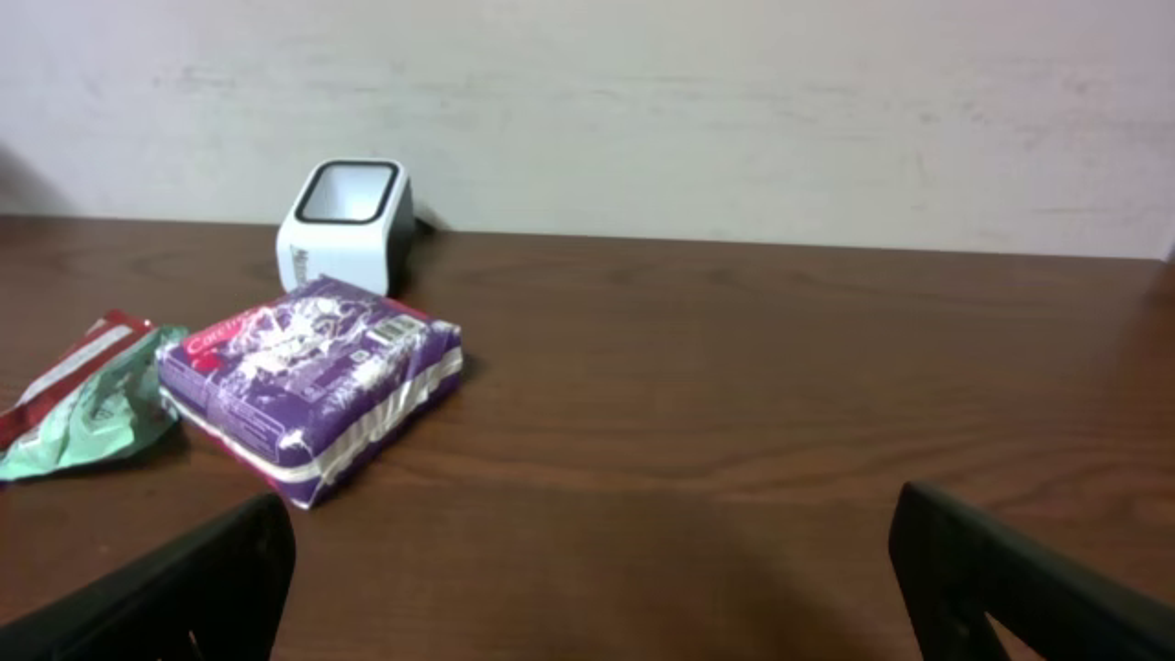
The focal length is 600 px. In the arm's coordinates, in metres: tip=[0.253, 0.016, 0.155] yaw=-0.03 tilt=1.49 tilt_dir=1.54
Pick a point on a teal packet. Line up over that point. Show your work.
Teal packet: at (87, 415)
Spot straight below the gripper: below the image
Error right in the image ≈ -0.257 m
Error up in the image ≈ 0.174 m
Image right, in the arm's axes = (cos(yaw), sin(yaw)) = (cos(-0.03), sin(-0.03)) = (1.000, -0.030)
Image up, in the arm's axes = (-sin(yaw), cos(yaw)) = (0.030, 1.000)
Move = error right × image right + error up × image up = -0.257 × (1.000, -0.030) + 0.174 × (0.030, 1.000) = (-0.252, 0.182) m
Goal = tip + move = (0.253, 0.016) + (-0.252, 0.182) = (0.001, 0.198) m
Length of the move = √((-0.252)² + 0.182²) = 0.311 m
Already lined up (within 0.02 m)? 0.311 ≥ 0.02, so no
